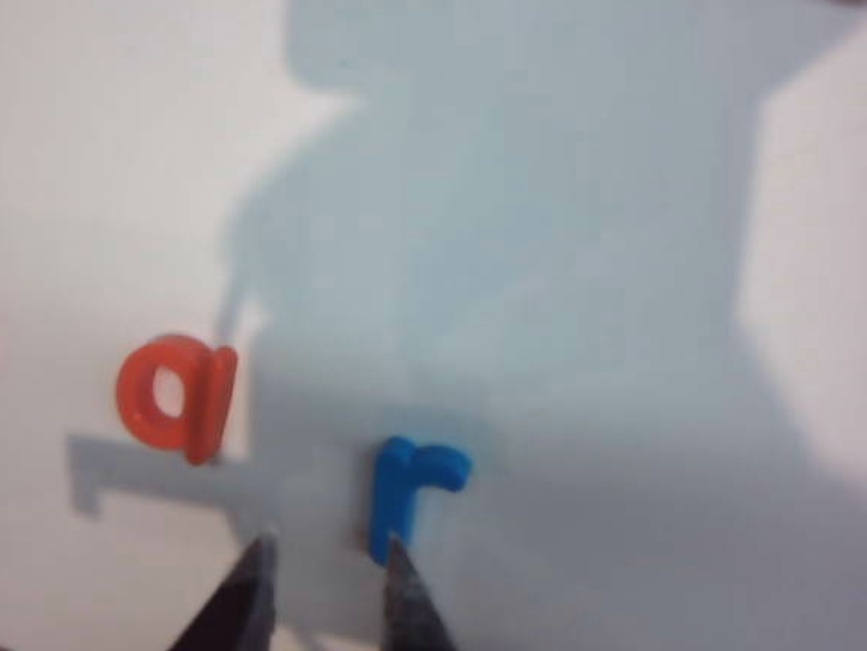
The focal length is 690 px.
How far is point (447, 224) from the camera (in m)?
0.113
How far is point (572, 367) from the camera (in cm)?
11.3
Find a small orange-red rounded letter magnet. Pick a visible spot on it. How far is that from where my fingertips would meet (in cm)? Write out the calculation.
Where the fingertips would meet: pixel (327, 553), depth ≈ 9.6 cm
Small orange-red rounded letter magnet: pixel (206, 371), depth ≈ 13.0 cm
Ahead = object depth - fingertip depth = 13.0 - 9.6 = 3.4 cm
Right of the fingertips ≈ -2.6 cm
Down from the fingertips ≈ -2.1 cm
Straight-line distance = sqrt(ahead^2 + right^2 + down^2) = sqrt(3.4^2 + (-2.6)^2 + (-2.1)^2) = 4.8 cm
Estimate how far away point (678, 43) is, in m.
0.098
